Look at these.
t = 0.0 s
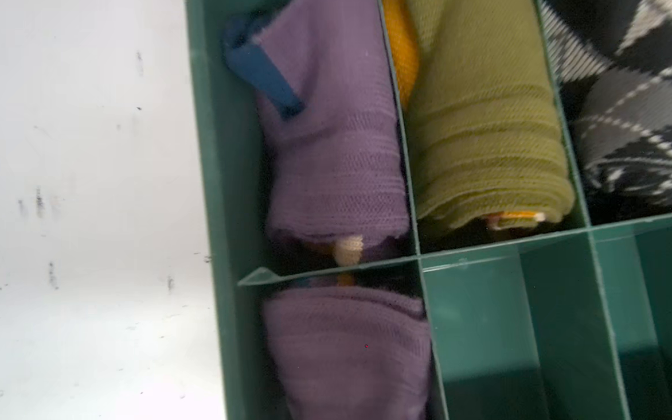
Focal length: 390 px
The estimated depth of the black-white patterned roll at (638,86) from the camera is 11.7 cm.
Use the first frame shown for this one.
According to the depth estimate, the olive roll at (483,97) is 12.5 cm from the camera.
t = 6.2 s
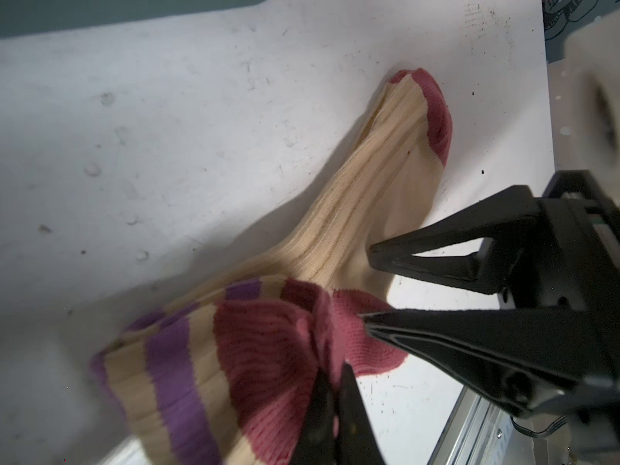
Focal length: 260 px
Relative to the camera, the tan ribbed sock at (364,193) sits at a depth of 13.9 cm.
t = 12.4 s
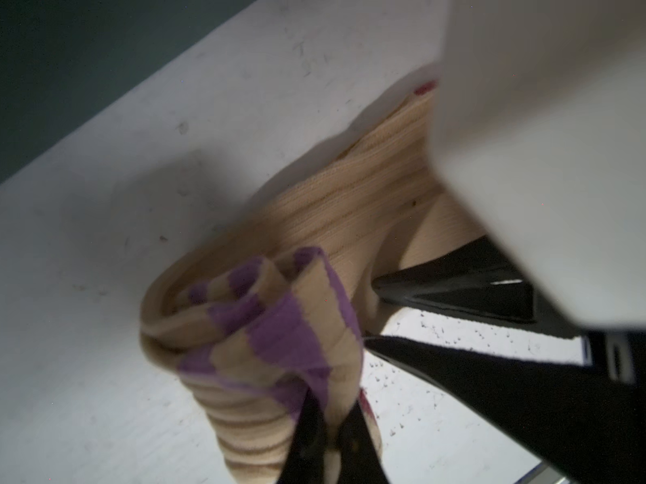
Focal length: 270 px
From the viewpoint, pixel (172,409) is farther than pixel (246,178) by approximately 2.1 cm.
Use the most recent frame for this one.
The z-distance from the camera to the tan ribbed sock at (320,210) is 10.9 cm.
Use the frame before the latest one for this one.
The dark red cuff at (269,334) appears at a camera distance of 9.3 cm.
